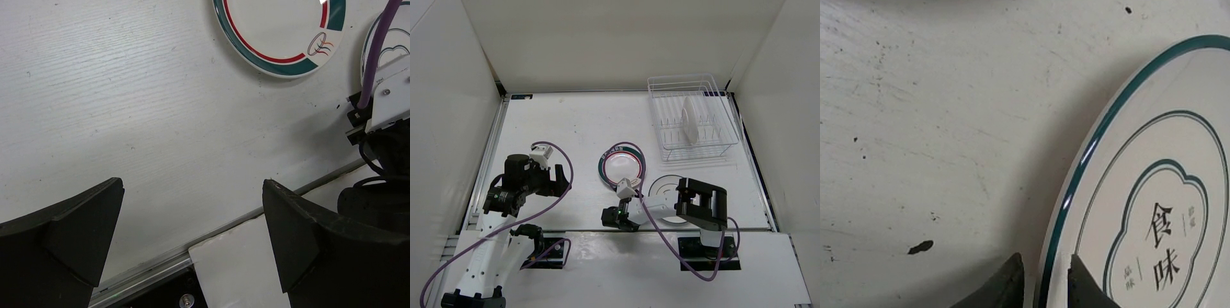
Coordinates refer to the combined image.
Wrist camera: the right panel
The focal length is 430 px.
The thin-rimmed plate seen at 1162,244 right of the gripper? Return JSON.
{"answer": true}
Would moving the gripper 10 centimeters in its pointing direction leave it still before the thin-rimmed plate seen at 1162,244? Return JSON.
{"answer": false}
